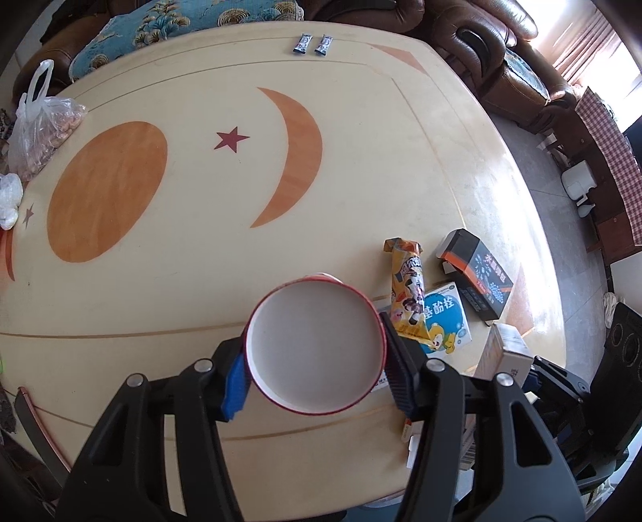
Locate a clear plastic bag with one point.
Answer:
(40, 129)

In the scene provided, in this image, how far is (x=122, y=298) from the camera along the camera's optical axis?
6.77 inches

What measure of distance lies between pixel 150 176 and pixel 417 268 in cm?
27.5

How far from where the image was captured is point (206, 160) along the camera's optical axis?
0.725 feet

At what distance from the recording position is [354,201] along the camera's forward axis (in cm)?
23.4

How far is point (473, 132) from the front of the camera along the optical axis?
1.027 feet

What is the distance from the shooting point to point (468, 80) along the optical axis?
2.865ft

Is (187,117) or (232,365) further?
(187,117)

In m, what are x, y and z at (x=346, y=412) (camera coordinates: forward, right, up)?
(0.181, 0.021, -0.131)

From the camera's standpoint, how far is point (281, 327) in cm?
8.8

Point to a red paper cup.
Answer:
[315, 347]

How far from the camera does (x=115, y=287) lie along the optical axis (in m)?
0.17

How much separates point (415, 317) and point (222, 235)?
0.17m

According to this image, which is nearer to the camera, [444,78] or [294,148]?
[294,148]

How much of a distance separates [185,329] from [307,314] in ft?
0.48

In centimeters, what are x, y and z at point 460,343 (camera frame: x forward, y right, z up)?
(19.0, 12.6, -7.7)

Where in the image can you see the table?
(181, 301)

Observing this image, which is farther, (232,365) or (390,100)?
(390,100)

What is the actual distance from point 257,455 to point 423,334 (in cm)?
17.2

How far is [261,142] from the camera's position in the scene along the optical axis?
0.774 ft
